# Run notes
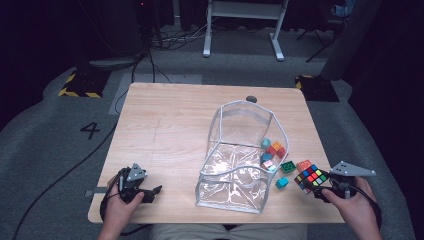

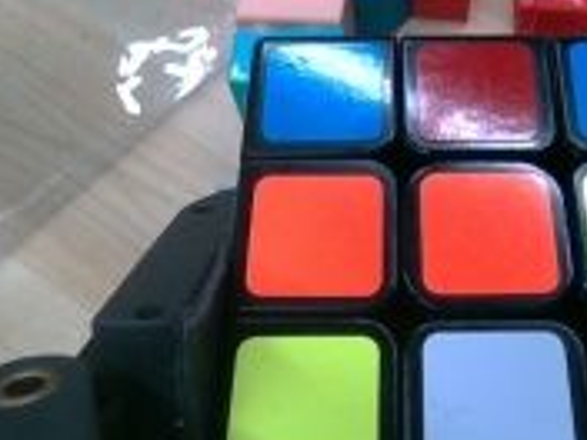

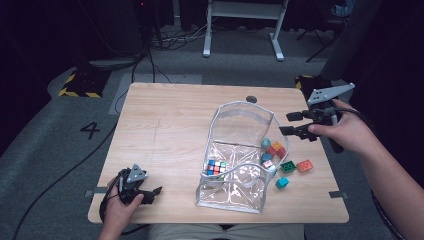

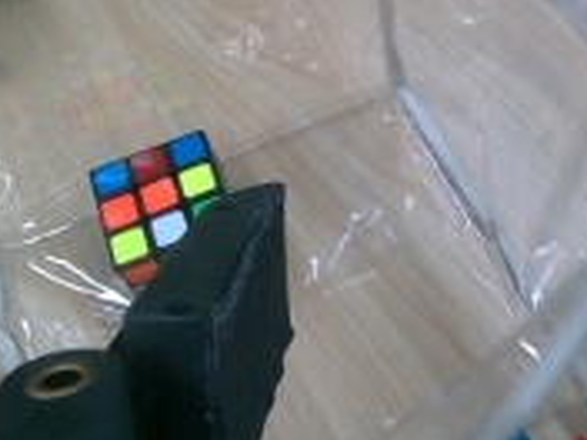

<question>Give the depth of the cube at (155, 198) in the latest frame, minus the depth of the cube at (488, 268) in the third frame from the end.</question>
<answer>25.7 cm</answer>
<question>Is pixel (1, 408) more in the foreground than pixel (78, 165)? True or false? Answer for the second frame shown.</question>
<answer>true</answer>
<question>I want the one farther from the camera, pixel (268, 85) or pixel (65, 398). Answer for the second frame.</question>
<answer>pixel (268, 85)</answer>
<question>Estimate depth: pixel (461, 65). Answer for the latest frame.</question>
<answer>41.1 cm</answer>
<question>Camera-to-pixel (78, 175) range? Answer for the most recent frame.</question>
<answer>42.2 cm</answer>
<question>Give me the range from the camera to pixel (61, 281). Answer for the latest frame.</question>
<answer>39.3 cm</answer>
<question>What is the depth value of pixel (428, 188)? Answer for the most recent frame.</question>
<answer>37.9 cm</answer>
